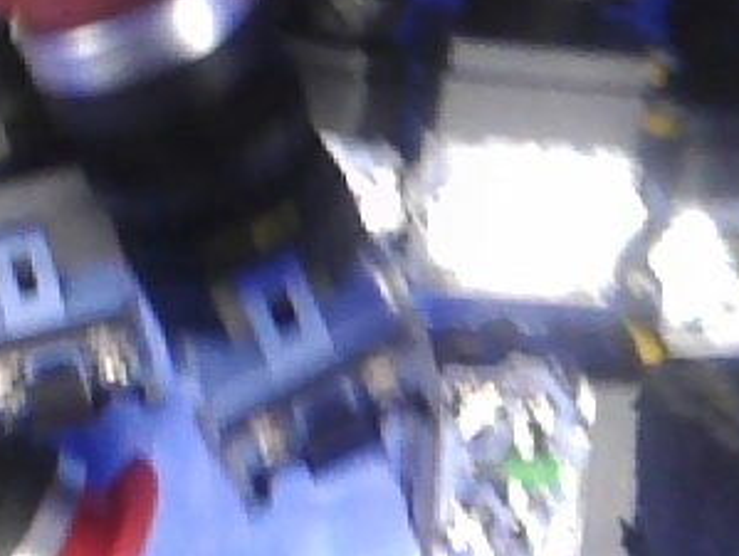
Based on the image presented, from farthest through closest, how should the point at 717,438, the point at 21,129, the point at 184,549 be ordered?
the point at 184,549
the point at 21,129
the point at 717,438

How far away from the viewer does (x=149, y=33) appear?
124mm

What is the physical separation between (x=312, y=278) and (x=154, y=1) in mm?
38

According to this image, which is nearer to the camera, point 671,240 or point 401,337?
point 401,337

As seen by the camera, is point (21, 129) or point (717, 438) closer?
point (717, 438)

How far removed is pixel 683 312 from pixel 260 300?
8.1 cm

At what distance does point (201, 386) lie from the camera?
0.15m

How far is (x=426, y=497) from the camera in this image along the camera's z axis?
0.20m

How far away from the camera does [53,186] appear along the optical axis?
0.16m

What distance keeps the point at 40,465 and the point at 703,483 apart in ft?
0.39

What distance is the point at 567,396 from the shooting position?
0.20m

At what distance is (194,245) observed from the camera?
0.460ft

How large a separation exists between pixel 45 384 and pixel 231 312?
0.04m

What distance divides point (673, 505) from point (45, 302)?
0.09m

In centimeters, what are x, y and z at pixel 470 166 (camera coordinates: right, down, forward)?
(1.5, -1.6, 17.9)

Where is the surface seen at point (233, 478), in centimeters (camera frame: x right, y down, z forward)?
(-1.7, 2.5, 15.2)

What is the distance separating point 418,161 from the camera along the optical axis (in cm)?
17.8

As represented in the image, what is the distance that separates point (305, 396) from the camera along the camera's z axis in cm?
14.7

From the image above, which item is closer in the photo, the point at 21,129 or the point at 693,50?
the point at 21,129

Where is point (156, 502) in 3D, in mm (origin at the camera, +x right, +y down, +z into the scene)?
(-34, 36, 198)

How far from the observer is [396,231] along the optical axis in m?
0.18

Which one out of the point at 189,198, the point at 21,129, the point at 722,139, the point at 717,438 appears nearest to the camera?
the point at 717,438
